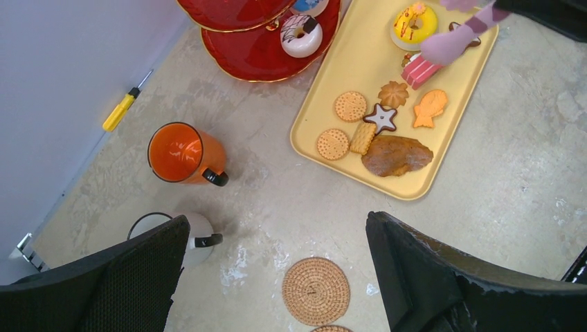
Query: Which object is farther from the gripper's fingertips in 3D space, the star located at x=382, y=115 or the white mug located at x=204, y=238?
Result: The star
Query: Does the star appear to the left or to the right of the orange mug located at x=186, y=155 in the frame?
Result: Right
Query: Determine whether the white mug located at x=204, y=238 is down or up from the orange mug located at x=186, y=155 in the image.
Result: Down
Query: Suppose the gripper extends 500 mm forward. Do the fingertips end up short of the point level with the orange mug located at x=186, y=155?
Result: Nope
